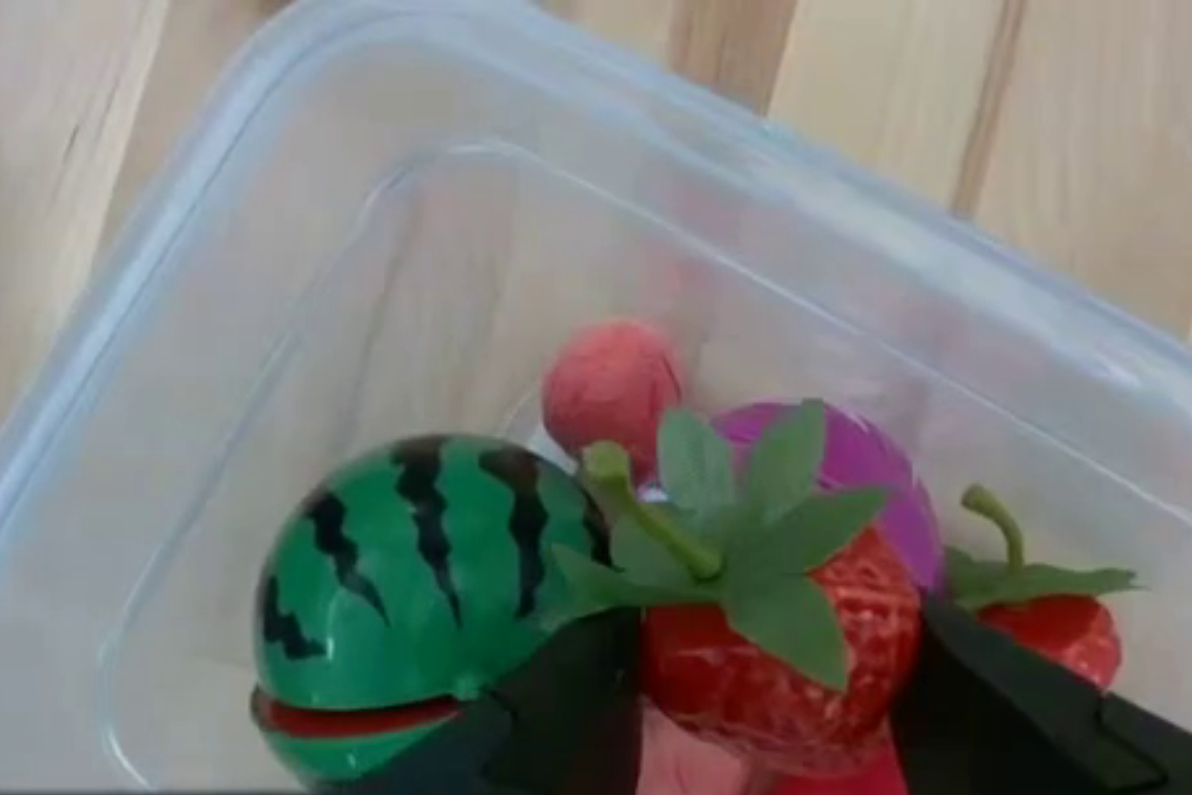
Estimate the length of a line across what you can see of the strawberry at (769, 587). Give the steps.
Real size ≈ 4.0 cm
Opposite edges: (573, 587), (916, 587)
Apparent size = 916 - 573 = 343 px
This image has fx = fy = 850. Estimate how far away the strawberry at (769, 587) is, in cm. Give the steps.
Distance from the camera = focal length × real size / apparent size = 850 × 4.0 / 343 = 9.9 cm
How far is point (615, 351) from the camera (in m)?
0.15
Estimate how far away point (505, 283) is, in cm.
17.7
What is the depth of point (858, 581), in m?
0.09
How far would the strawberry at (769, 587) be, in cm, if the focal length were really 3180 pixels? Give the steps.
Distance from the camera = focal length × real size / apparent size = 3180 × 4.0 / 343 = 37.1 cm
